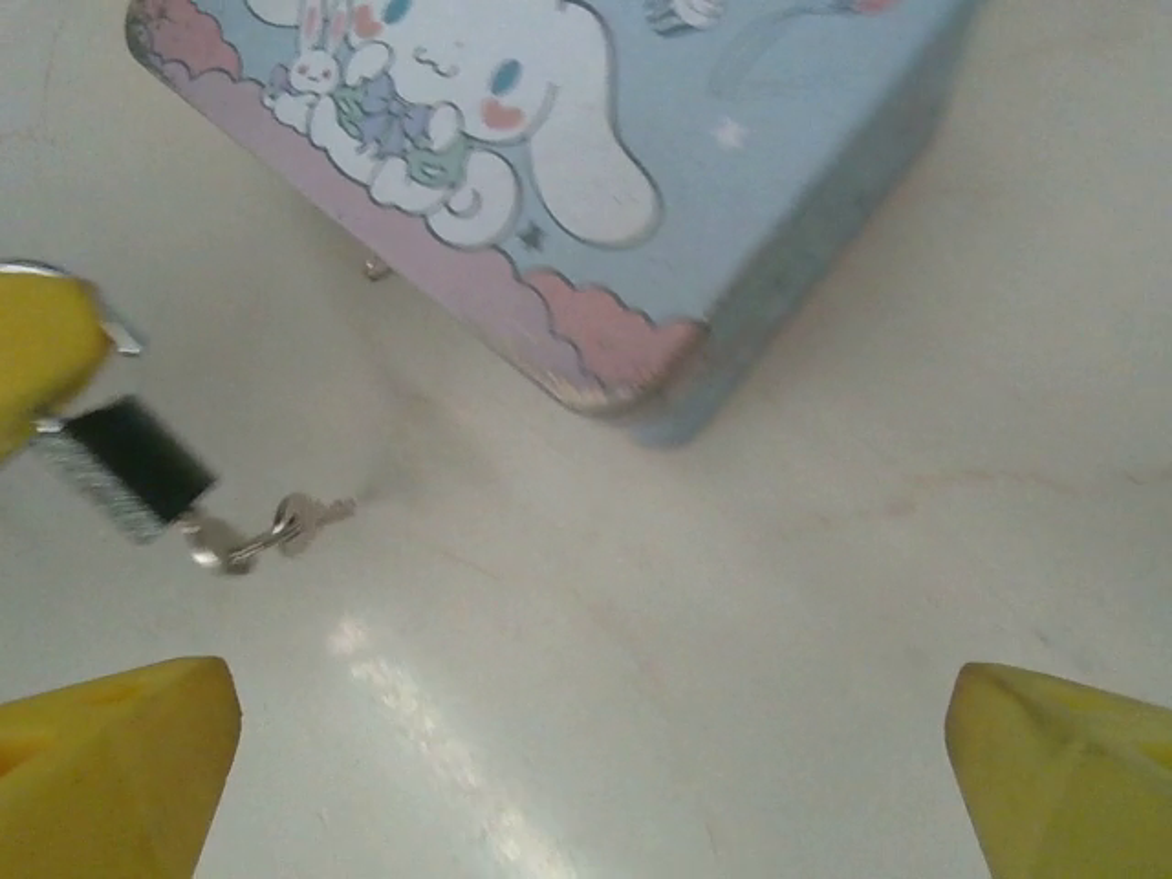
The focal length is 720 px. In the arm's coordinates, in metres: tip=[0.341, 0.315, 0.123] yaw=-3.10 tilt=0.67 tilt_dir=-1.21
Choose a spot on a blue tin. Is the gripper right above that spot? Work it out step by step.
Blue tin: pixel (550, 165)
Spot straight below the gripper: (685, 626)
Gap right in the image ≈ -0.016 m
Gap up in the image ≈ 0.095 m
Image right, in the arm's axes = (cos(yaw), sin(yaw)) = (cos(-3.10), sin(-3.10)) = (-0.999, -0.042)
Image up, in the arm's axes = (-sin(yaw), cos(yaw)) = (0.042, -0.999)
Move = gap right × image right + gap up × image up = -0.016 × (-0.999, -0.042) + 0.095 × (0.042, -0.999) = (0.020, -0.094) m
New position = tip + move = (0.341, 0.315) + (0.020, -0.094) = (0.361, 0.221) m
Length of the move = √(0.020² + (-0.094)²) = 0.096 m
Lined up (within 0.02 m)? 0.096 ≥ 0.02, so no
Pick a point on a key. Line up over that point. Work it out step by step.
Key: pixel (312, 519)
Spot straight below the gripper: (685, 626)
Gap right in the image ≈ -0.117 m
Gap up in the image ≈ 0.030 m
Image right, in the arm's axes = (cos(yaw), sin(yaw)) = (cos(-3.10), sin(-3.10)) = (-0.999, -0.042)
Image up, in the arm's axes = (-sin(yaw), cos(yaw)) = (0.042, -0.999)
Move = gap right × image right + gap up × image up = -0.117 × (-0.999, -0.042) + 0.030 × (0.042, -0.999) = (0.118, -0.025) m
New position = tip + move = (0.341, 0.315) + (0.118, -0.025) = (0.459, 0.290) m
Length of the move = √(0.118² + (-0.025)²) = 0.121 m
Lined up to begin with (within 0.02 m)? 0.121 ≥ 0.02, so no
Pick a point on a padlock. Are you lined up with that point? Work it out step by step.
Padlock: pixel (125, 467)
Spot straight below the gripper: (685, 626)
Gap right in the image ≈ -0.107 m
Gap up in the image ≈ 0.035 m
Image right, in the arm's axes = (cos(yaw), sin(yaw)) = (cos(-3.10), sin(-3.10)) = (-0.999, -0.042)
Image up, in the arm's axes = (-sin(yaw), cos(yaw)) = (0.042, -0.999)
Move = gap right × image right + gap up × image up = -0.107 × (-0.999, -0.042) + 0.035 × (0.042, -0.999) = (0.108, -0.030) m
New position = tip + move = (0.341, 0.315) + (0.108, -0.030) = (0.449, 0.285) m
Length of the move = √(0.108² + (-0.030)²) = 0.112 m
Lined up (within 0.02 m)? 0.112 ≥ 0.02, so no
